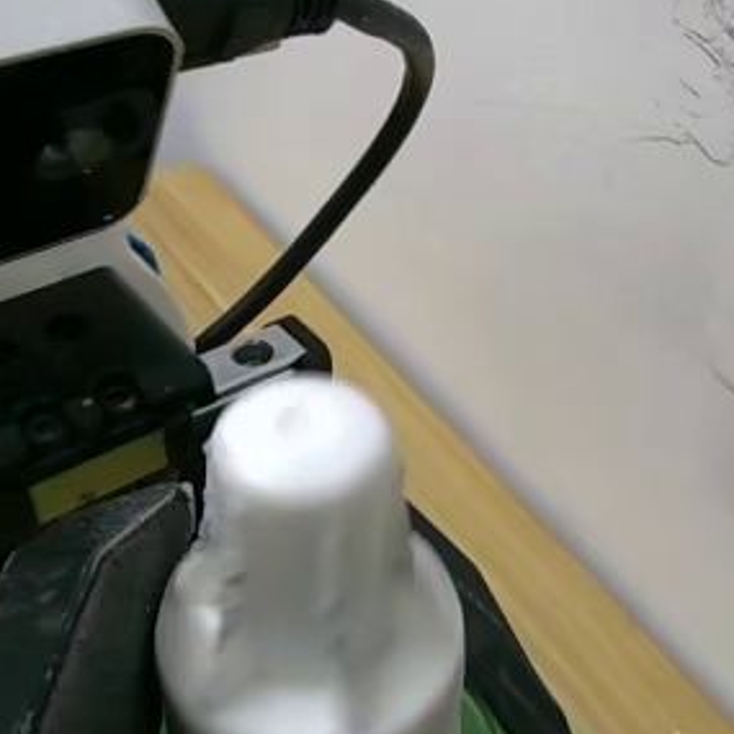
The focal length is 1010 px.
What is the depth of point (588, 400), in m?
0.39
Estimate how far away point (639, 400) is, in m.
0.36
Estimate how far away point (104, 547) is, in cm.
7.9
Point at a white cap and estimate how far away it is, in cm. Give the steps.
Pixel: (307, 627)
Endpoints: (160, 620), (459, 620)
Span in the image = 459 - 160 = 299 px
True span ≈ 2.7 cm
Distance from the camera = focal length * true span / span in the image = 1010 * 2.7 / 299 = 9.1 cm
